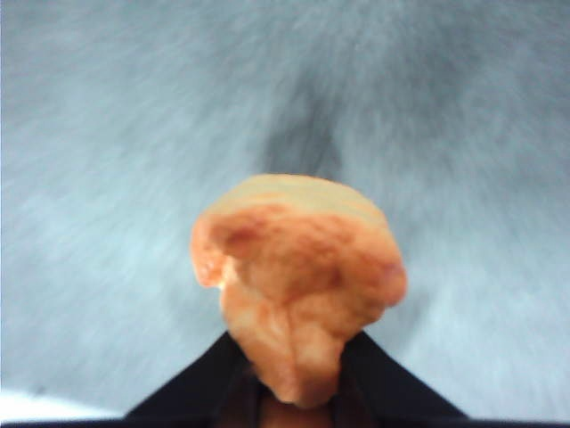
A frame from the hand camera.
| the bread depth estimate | 8.2 cm |
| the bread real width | 4.2 cm |
